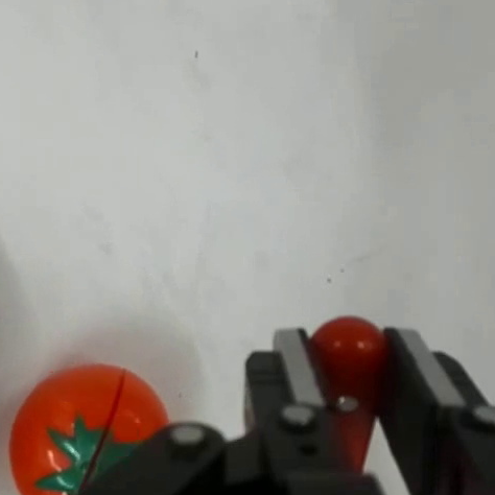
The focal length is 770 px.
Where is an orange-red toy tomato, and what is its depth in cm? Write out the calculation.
Location: (90, 410)
Edges: (13, 473), (138, 377)
Apparent size = √((138 - 13)² + (473 - 377)²) = 158 px
Physical size ≈ 5.5 cm
Depth = focal length · physical size / apparent size = 770 · 5.5 / 158 = 26.8 cm
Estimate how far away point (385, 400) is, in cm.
16.9
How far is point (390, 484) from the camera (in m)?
0.331
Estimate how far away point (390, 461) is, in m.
0.329
